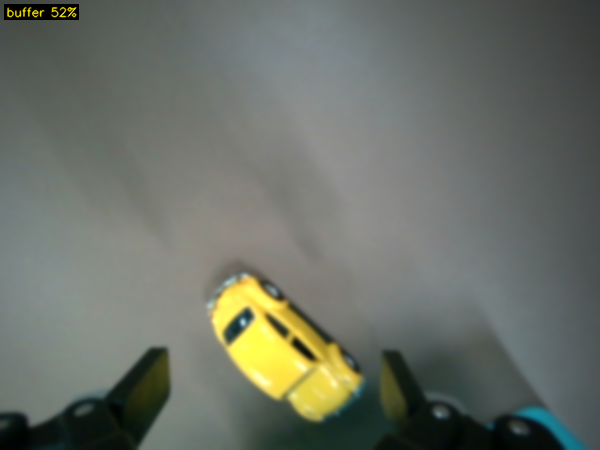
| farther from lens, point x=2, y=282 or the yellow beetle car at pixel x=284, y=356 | Point x=2, y=282 |
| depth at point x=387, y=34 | 21.5 cm |
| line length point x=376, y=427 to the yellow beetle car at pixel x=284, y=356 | 9.5 cm |
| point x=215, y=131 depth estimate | 23.6 cm |
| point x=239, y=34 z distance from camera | 22.5 cm |
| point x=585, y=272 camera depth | 22.1 cm |
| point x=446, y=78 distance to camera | 21.4 cm |
